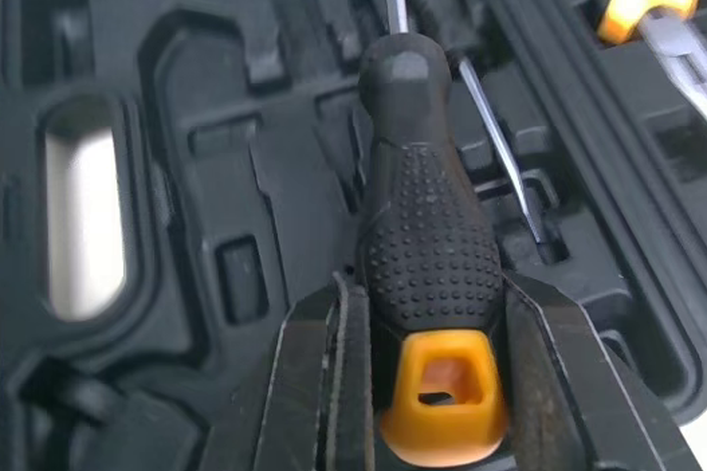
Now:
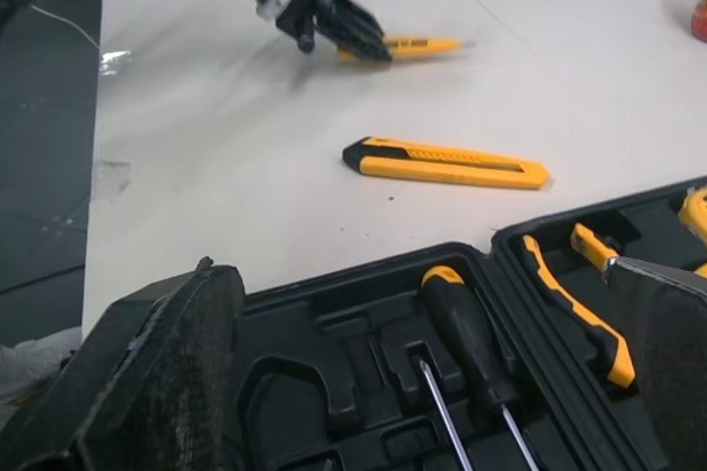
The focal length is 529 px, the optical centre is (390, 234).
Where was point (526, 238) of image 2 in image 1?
out of view
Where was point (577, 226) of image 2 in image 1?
out of view
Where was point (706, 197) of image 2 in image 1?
out of view
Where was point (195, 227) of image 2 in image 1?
out of view
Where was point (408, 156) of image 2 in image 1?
out of view
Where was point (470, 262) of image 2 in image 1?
out of view
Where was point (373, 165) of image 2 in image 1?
out of view
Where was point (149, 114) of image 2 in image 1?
out of view
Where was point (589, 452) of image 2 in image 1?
[558, 99]
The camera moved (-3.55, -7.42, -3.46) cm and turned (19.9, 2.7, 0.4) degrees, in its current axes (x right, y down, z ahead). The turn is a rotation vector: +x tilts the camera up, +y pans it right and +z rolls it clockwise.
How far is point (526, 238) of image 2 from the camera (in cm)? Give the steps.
Match in image 1: out of view, so can't triangulate
Depth by eye ≈ 29.7 cm
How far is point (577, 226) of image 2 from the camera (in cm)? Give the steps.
Match in image 1: out of view, so can't triangulate
Depth by eye ≈ 30.7 cm
